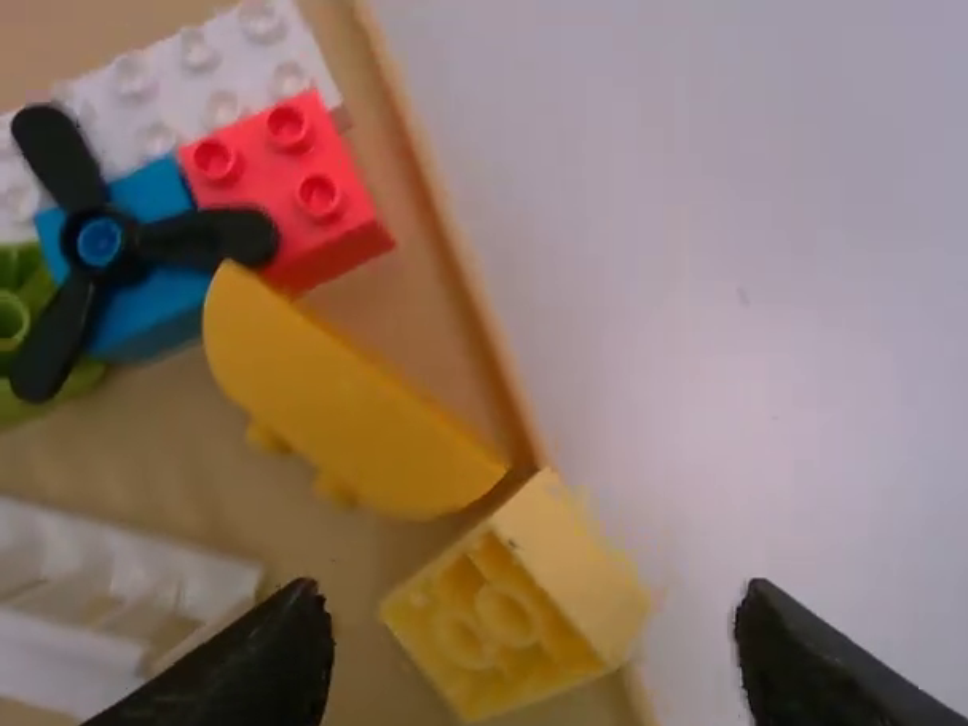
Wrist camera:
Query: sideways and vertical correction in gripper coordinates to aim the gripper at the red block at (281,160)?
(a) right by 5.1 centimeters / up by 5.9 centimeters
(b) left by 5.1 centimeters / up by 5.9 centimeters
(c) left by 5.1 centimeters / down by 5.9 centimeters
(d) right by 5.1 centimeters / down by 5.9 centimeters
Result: (b) left by 5.1 centimeters / up by 5.9 centimeters
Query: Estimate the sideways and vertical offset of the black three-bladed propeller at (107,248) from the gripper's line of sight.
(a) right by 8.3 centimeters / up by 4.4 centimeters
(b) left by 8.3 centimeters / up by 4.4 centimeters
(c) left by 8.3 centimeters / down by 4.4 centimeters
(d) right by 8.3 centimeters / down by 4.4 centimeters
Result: (b) left by 8.3 centimeters / up by 4.4 centimeters
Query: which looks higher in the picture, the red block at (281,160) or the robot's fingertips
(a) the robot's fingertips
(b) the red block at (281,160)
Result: (b) the red block at (281,160)
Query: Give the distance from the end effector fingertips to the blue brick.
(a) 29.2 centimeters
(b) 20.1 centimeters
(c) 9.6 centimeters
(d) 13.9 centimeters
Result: (c) 9.6 centimeters
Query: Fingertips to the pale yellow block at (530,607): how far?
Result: 1.8 centimeters
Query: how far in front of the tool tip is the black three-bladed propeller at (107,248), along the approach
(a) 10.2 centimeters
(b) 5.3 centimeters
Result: (b) 5.3 centimeters
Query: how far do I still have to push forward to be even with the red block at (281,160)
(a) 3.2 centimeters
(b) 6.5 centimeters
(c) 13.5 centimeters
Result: (b) 6.5 centimeters
